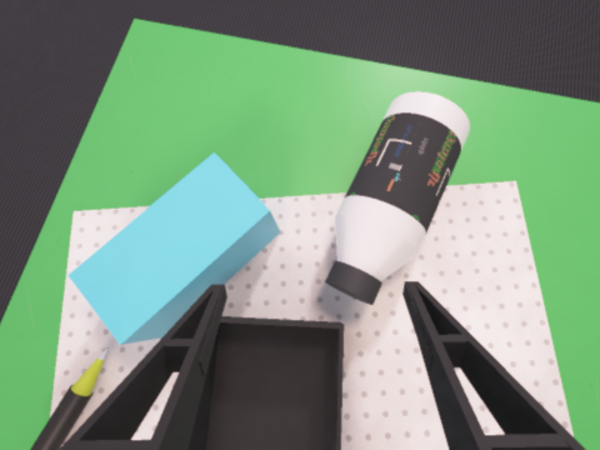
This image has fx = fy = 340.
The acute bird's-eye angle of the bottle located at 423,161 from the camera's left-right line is 63°.
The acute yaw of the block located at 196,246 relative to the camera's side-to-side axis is 43°.
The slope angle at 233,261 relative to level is 90°.
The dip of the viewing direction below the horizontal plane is 75°.
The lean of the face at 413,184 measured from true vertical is 78°.
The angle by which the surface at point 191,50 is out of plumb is 90°.
